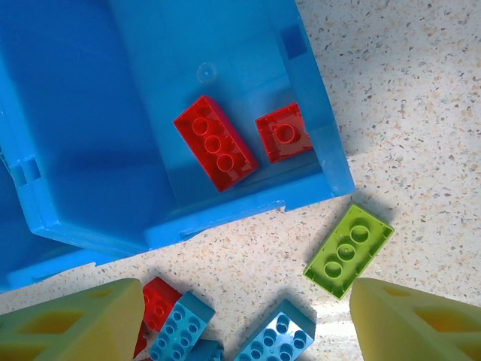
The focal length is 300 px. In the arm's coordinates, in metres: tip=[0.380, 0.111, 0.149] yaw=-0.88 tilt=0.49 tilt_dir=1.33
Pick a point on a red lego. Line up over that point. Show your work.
Red lego: pixel (204, 127)
Where the gripper would land: (300, 215)
Offset right in the image ≈ -0.067 m
Offset up in the image ≈ 0.067 m
Image right, in the arm's axes = (cos(yaw), sin(yaw)) = (cos(-0.88), sin(-0.88)) = (0.637, -0.771)
Image up, in the arm's axes = (-sin(yaw), cos(yaw)) = (0.771, 0.637)
Move = offset right × image right + offset up × image up = -0.067 × (0.637, -0.771) + 0.067 × (0.771, 0.637) = (0.009, 0.094) m
New position = tip + move = (0.380, 0.111) + (0.009, 0.094) = (0.389, 0.205) m
Length of the move = √(0.009² + 0.094²) = 0.094 m
Lined up already (within 0.02 m)? 0.094 ≥ 0.02, so no
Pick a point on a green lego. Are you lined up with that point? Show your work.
Green lego: pixel (359, 235)
Where the gripper would land: (300, 215)
Offset right in the image ≈ 0.043 m
Offset up in the image ≈ -0.011 m
Image right, in the arm's axes = (cos(yaw), sin(yaw)) = (cos(-0.88), sin(-0.88)) = (0.637, -0.771)
Image up, in the arm's axes = (-sin(yaw), cos(yaw)) = (0.771, 0.637)
Move = offset right × image right + offset up × image up = 0.043 × (0.637, -0.771) + (-0.011) × (0.771, 0.637) = (0.019, -0.040) m
New position = tip + move = (0.380, 0.111) + (0.019, -0.040) = (0.399, 0.071) m
Length of the move = √(0.019² + (-0.040)²) = 0.044 m
Lined up (within 0.02 m)? 0.044 ≥ 0.02, so no
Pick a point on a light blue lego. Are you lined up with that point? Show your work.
Light blue lego: pixel (189, 317)
Where the gripper would land: (300, 215)
Offset right in the image ≈ -0.088 m
Offset up in the image ≈ -0.087 m
Image right, in the arm's axes = (cos(yaw), sin(yaw)) = (cos(-0.88), sin(-0.88)) = (0.637, -0.771)
Image up, in the arm's axes = (-sin(yaw), cos(yaw)) = (0.771, 0.637)
Move = offset right × image right + offset up × image up = -0.088 × (0.637, -0.771) + (-0.087) × (0.771, 0.637) = (-0.123, 0.012) m
New position = tip + move = (0.380, 0.111) + (-0.123, 0.012) = (0.257, 0.123) m
Length of the move = √((-0.123)² + 0.012²) = 0.124 m
Lined up (within 0.02 m)? 0.124 ≥ 0.02, so no
